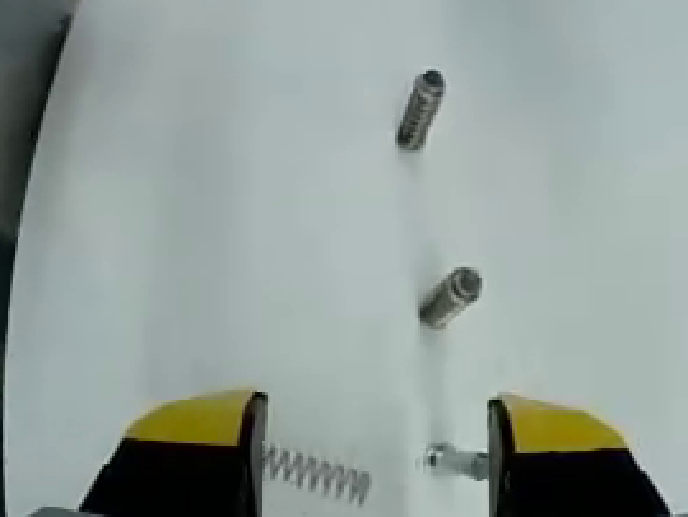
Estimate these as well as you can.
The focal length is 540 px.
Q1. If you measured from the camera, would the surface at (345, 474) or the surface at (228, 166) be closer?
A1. surface at (345, 474)

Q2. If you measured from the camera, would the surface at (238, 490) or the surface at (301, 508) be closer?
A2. surface at (238, 490)

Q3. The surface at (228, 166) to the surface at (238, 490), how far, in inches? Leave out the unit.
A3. 8.8

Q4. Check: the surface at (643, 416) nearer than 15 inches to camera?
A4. Yes

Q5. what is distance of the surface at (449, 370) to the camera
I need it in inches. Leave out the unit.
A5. 10.3

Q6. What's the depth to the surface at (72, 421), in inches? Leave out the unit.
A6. 9.1

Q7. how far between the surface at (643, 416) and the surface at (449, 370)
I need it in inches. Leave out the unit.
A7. 4.7

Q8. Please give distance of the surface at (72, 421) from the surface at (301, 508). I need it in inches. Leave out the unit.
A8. 4.5

